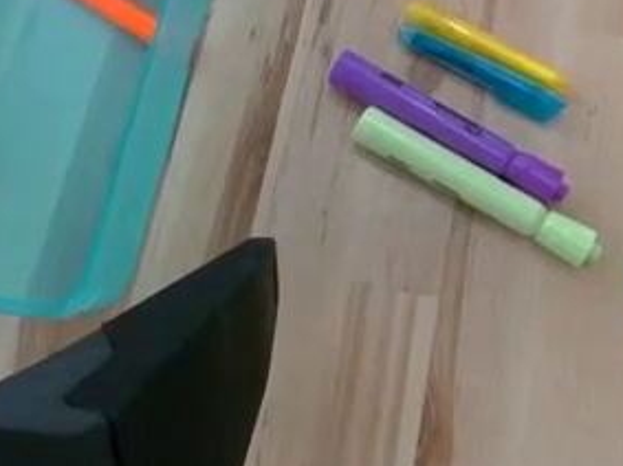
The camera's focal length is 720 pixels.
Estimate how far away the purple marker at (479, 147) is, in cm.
33.0
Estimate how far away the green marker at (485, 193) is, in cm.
32.2
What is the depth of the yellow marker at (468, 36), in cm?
34.8
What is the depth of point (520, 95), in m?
0.34
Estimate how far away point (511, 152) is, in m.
0.32
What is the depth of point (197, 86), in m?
0.34
